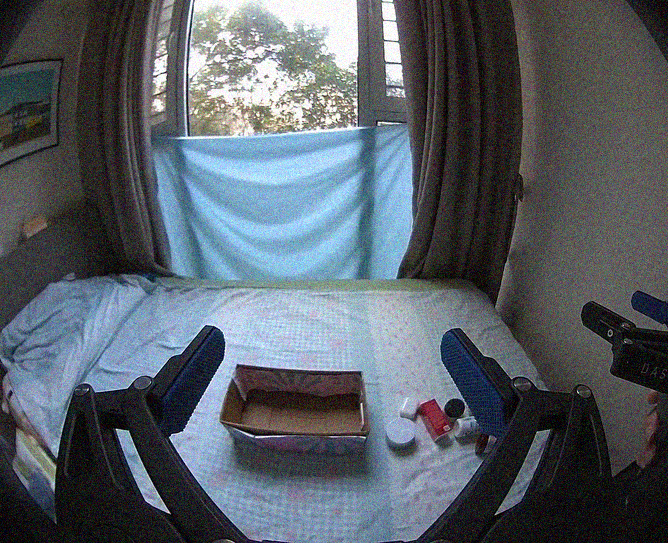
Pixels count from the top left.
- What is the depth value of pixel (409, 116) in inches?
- 33.0 inches
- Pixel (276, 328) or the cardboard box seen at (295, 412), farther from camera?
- pixel (276, 328)
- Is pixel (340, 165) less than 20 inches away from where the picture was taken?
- no
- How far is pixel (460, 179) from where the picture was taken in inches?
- 34.3 inches
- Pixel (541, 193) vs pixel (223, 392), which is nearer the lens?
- pixel (223, 392)
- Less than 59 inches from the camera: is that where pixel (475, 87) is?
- yes
